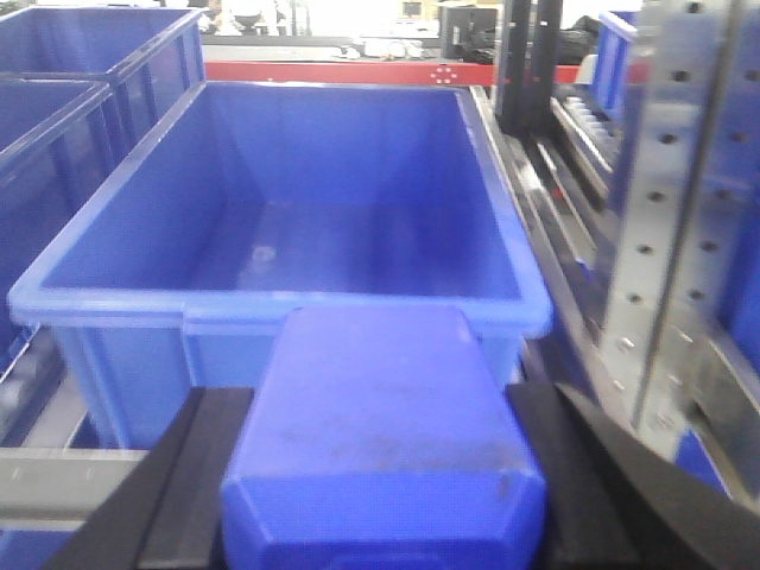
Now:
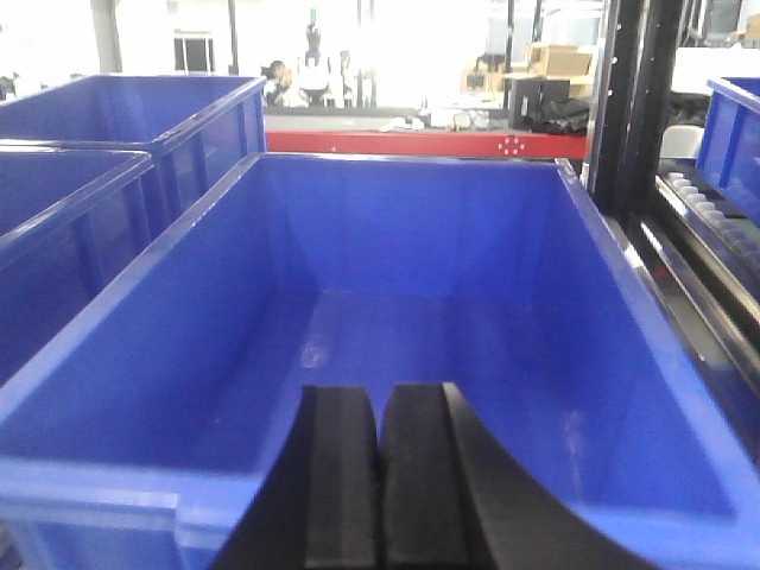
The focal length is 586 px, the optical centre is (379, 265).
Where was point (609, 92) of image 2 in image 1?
[512, 23]
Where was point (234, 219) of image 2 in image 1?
[189, 138]
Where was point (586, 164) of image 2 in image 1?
[493, 90]
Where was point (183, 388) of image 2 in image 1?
[161, 270]
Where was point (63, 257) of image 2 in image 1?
[48, 171]
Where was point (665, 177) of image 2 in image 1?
[563, 101]
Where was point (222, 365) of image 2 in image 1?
[188, 258]
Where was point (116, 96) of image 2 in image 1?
[57, 29]
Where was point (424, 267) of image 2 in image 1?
[352, 179]
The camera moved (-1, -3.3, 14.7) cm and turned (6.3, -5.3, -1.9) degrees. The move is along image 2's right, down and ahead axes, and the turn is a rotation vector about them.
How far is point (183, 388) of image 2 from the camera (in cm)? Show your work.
In image 1: (161, 270)
Lens distortion: small
Corrected for the turn = (161, 270) rotated by (-6.3, 5.3, 1.9) degrees = (219, 327)
Disparity in y = 327 - 388 = -61 px
Pixels from centre = 327 - 265 = 62 px
Depth = (focal length * move down - pixels from centre * move ahead) / disparity = (586 * (-3.3) - 62 * 14.7) / (-61) = (-1933.8 - 911.4) / (-61) = -2845.2 / (-61) = 46.6 cm
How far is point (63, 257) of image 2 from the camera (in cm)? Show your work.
In image 1: (48, 171)
Lens distortion: small
Corrected for the turn = (48, 171) rotated by (-6.3, 5.3, 1.9) degrees = (122, 230)
Disparity in x = 122 - 63 = 59 px
Pixels from centre = 122 - 379 = -257 px
Depth = (focal length * move right - pixels from centre * move ahead) / disparity = (586 * (-1) - (-257) * 14.7) / 59 = (-586 - (-3777.9)) / 59 = 3191.9 / 59 = 54.1 cm
